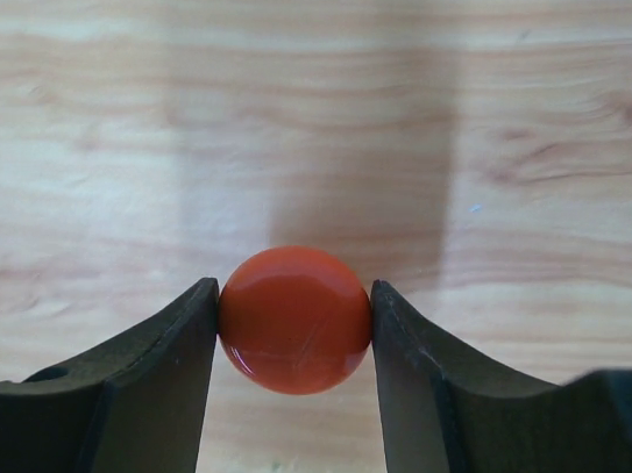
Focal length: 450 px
Q1. I want to know how far the orange-red puck near (295, 320) is from the camera.
(1) 13 cm (2) 6 cm (3) 28 cm (4) 59 cm
A1. 1

Q2. Give the depth of the spot at pixel (413, 249) relative to the camera.
(1) 29 cm (2) 17 cm (3) 49 cm
A2. 2

Q3. distance from camera to the spot at pixel (567, 54)?
(1) 33 cm (2) 22 cm (3) 15 cm
A3. 3

